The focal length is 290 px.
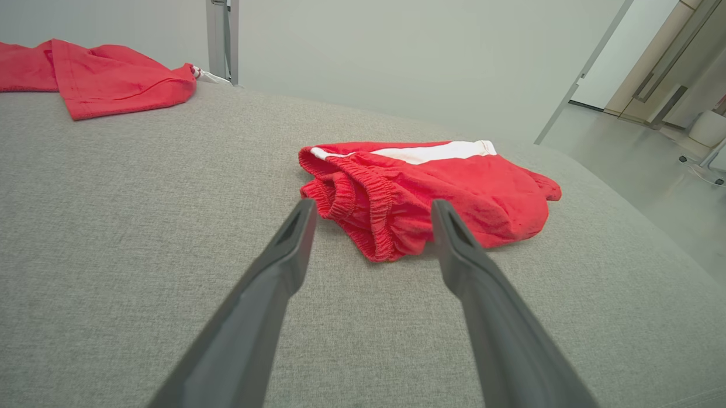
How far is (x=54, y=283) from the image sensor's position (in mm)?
164

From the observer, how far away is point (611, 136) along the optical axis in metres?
2.626

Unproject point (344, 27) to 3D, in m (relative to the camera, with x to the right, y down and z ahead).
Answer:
(-0.043, -0.412, 0.647)

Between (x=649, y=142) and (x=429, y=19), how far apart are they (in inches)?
140.34

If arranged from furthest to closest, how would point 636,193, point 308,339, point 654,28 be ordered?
1. point 654,28
2. point 636,193
3. point 308,339

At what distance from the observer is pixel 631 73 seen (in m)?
2.827

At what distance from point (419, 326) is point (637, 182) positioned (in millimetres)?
2548

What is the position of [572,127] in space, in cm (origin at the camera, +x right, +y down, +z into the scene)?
(191.1, -70.0, 252.4)

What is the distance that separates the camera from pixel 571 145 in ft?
6.899

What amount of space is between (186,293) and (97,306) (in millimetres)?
48

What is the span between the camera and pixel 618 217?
0.420 metres

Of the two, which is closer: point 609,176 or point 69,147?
point 69,147

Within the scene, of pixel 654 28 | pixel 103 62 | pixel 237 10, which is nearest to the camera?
pixel 103 62

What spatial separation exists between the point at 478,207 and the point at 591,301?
0.155 m

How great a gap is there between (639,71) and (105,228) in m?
4.273

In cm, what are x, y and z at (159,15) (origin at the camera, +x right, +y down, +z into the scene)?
(-43.4, -40.3, 57.4)

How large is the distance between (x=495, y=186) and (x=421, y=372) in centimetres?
20.6

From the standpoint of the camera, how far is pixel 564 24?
0.686 metres

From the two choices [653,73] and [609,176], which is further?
[653,73]

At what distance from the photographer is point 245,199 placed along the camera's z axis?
0.783 ft

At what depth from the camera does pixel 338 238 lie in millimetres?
234

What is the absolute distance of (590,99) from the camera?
298.8 cm

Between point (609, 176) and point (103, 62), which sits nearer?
point (103, 62)
